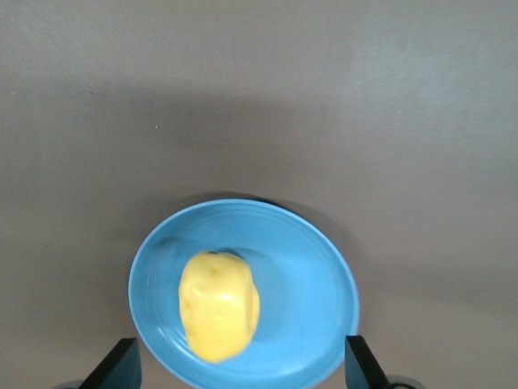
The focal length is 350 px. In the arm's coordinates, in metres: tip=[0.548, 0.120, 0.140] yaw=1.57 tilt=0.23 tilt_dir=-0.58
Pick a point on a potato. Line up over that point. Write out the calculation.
Potato: pixel (219, 305)
Where the gripper would land: (272, 237)
Gap right in the picture ≈ -0.036 m
Gap up in the picture ≈ -0.037 m
Picture right, in the arm's axes = (cos(yaw), sin(yaw)) = (cos(1.57), sin(1.57)) = (0.001, 1.000)
Picture up, in the arm's axes = (-sin(yaw), cos(yaw)) = (-1.000, 0.001)
Move = gap right · picture right + gap up · picture up = -0.036 · (0.001, 1.000) + (-0.037) · (-1.000, 0.001) = (0.037, -0.036) m
Target = tip + move = (0.548, 0.120) + (0.037, -0.036) = (0.585, 0.084) m
Length of the move = √(0.037² + (-0.036)²) = 0.052 m
Lined up before moving (within 0.02 m)? 0.052 ≥ 0.02, so no
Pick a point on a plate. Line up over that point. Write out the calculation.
Plate: pixel (309, 298)
Where the gripper would land: (272, 237)
Gap right in the picture ≈ 0.033 m
Gap up in the picture ≈ -0.055 m
Picture right, in the arm's axes = (cos(yaw), sin(yaw)) = (cos(1.57), sin(1.57)) = (0.001, 1.000)
Picture up, in the arm's axes = (-sin(yaw), cos(yaw)) = (-1.000, 0.001)
Move = gap right · picture right + gap up · picture up = 0.033 · (0.001, 1.000) + (-0.055) · (-1.000, 0.001) = (0.055, 0.033) m
Target = tip + move = (0.548, 0.120) + (0.055, 0.033) = (0.603, 0.153) m
Length of the move = √(0.055² + 0.033²) = 0.064 m
Lined up before moving (within 0.02 m)? 0.064 ≥ 0.02, so no
